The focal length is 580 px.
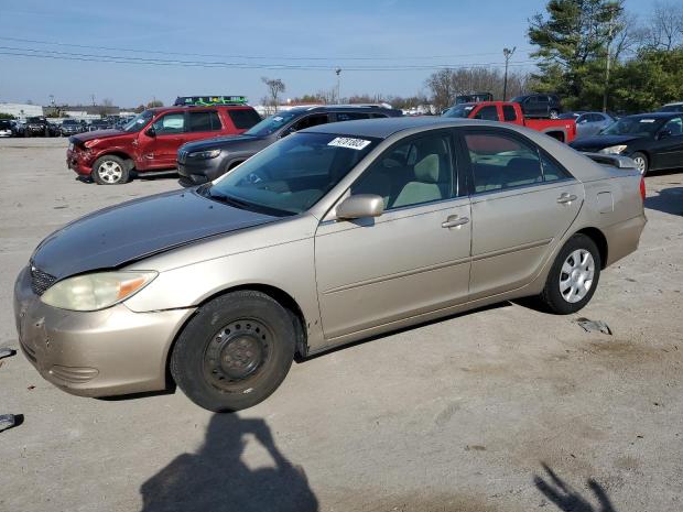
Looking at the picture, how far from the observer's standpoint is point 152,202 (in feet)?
14.0

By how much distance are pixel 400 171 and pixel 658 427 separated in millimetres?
2158

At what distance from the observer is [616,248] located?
4.94 m

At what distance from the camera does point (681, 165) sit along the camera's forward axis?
12823 millimetres

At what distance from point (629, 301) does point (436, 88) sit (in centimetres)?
7187

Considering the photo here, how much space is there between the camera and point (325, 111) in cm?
1185

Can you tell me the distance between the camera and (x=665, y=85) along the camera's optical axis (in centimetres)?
3715

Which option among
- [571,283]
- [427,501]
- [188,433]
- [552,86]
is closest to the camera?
[427,501]

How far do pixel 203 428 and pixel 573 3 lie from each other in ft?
174

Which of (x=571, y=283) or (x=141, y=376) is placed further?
(x=571, y=283)

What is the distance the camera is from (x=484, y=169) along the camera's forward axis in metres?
4.24

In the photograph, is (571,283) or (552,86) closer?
(571,283)

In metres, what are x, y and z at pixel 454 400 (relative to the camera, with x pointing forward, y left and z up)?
(3.52, -0.68, -0.87)

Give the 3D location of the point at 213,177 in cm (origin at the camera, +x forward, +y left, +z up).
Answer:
(1028, 225, 137)

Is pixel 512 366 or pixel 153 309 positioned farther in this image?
pixel 512 366

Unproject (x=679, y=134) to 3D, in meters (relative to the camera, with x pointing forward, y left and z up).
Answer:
(12.86, -7.46, 2.68)

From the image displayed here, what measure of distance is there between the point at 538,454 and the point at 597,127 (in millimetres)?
23325

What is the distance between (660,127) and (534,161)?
10200mm

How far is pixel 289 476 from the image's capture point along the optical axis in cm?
282

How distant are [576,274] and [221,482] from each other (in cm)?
331

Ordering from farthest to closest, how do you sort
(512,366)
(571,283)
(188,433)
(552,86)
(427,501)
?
(552,86)
(571,283)
(512,366)
(188,433)
(427,501)

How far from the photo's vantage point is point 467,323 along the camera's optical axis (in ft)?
15.4

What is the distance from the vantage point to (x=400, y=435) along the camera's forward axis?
315cm
